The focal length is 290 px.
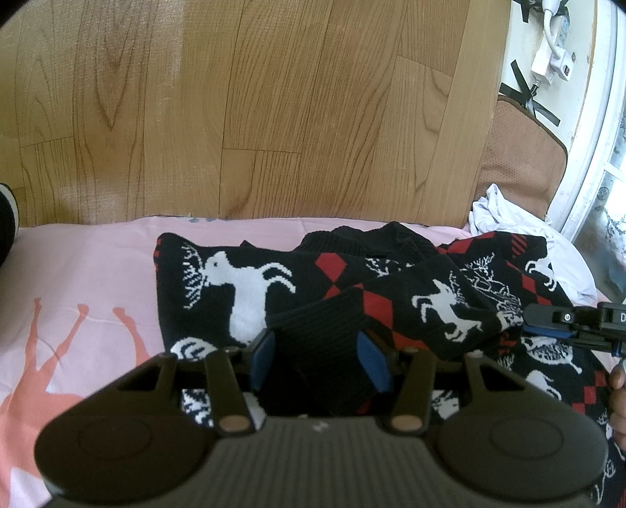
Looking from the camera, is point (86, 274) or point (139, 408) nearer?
point (139, 408)

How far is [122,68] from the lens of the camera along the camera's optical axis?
18.7 cm

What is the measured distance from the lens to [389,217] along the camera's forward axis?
0.386 meters

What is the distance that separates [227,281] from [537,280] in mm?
322

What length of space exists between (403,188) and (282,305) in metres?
0.269

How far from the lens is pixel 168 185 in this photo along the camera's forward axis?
0.279 m

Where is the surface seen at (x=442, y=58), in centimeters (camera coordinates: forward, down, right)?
(27.0, -26.1, 15.3)

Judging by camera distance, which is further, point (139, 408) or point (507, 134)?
point (507, 134)

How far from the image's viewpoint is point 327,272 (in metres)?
0.197

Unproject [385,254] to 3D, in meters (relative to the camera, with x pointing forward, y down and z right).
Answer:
(0.267, -0.012, 0.062)

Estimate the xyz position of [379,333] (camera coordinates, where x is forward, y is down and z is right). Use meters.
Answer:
(0.168, 0.038, 0.036)

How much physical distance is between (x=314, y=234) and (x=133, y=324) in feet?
0.577

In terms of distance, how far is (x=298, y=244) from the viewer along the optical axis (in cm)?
29.9

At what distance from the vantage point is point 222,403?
6.4cm

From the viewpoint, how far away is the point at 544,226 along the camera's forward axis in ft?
1.237

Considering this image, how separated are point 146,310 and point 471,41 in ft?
1.535

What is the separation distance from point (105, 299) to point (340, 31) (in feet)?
1.081

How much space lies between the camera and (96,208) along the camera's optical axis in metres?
0.257

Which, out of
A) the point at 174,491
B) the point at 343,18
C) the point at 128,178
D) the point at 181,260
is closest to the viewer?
the point at 174,491

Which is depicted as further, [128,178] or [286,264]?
[128,178]

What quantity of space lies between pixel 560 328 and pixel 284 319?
228 millimetres

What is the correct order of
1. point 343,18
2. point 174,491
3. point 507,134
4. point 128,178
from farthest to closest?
point 507,134
point 128,178
point 343,18
point 174,491

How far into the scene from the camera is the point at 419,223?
40.4 centimetres
